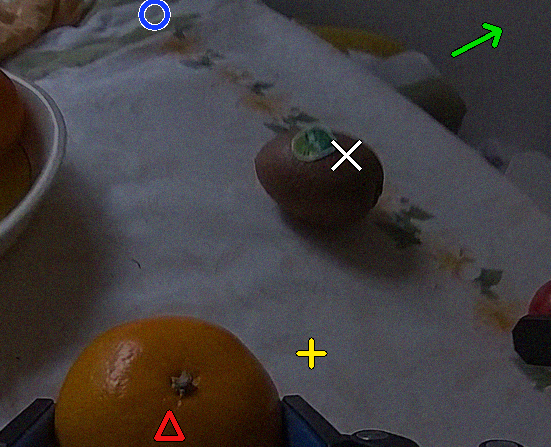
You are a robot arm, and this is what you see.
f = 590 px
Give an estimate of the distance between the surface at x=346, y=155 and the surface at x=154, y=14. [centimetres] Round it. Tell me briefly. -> About 68 cm.
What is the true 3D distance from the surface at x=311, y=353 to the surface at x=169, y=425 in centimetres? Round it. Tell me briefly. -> Estimated: 12 cm.
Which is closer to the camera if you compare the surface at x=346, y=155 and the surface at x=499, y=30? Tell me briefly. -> The surface at x=346, y=155 is closer.
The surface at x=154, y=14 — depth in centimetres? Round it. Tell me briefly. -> Somewhere near 84 cm.
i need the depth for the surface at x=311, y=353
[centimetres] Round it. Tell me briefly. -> Looks like 23 cm.
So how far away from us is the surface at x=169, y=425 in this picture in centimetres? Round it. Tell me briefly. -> Roughly 12 cm from the viewpoint.
